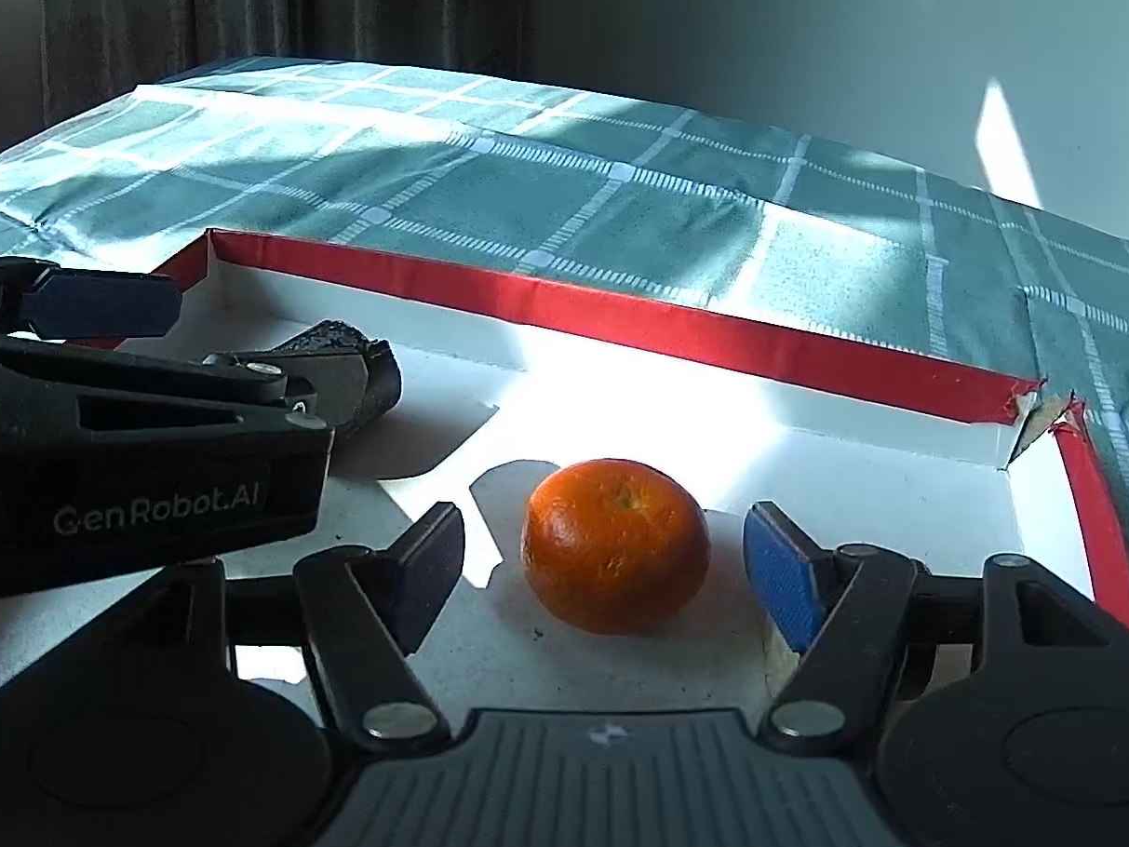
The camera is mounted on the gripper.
Q: Planning a pinch grasp: is the orange narrower than the 8 cm finger gap? Answer yes or no.
A: yes
Q: camera to the orange distance pls
(in centimeters) Just the number.
A: 14.5
